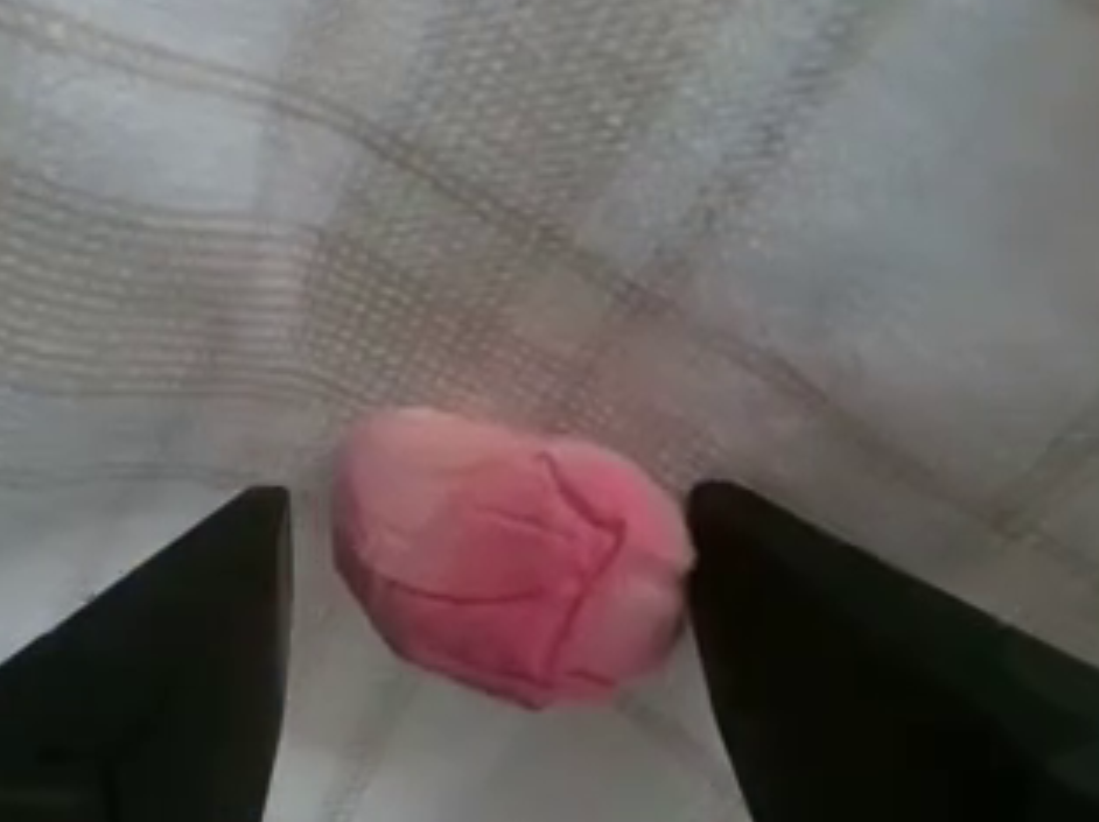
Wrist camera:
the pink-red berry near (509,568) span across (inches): 1.2
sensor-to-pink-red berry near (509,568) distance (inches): 3.7
